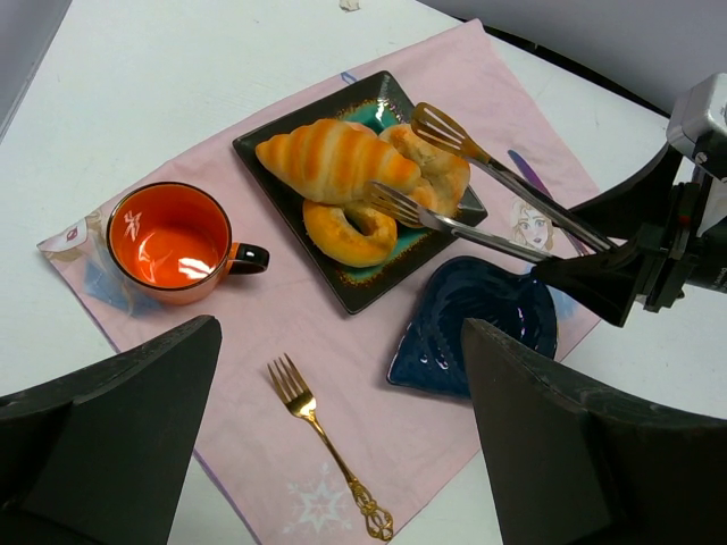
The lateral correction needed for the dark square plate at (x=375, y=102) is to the right.
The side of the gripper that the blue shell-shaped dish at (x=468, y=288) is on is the right.
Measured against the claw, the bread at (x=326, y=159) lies left.
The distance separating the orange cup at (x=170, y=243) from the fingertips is 31 centimeters.
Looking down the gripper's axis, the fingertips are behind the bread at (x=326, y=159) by 24 centimeters.
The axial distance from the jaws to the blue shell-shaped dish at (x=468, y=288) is 21 centimeters.
